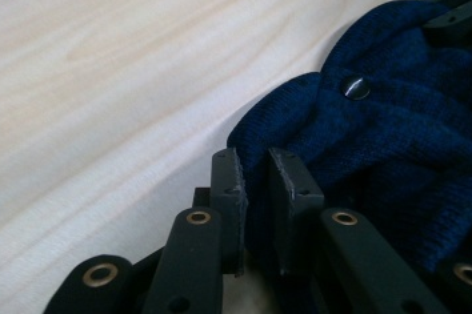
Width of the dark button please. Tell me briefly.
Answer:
About 1 centimeter.
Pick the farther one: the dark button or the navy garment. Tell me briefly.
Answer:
The dark button is further.
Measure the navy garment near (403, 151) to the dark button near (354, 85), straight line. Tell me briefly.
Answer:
Looks like 4 centimeters.
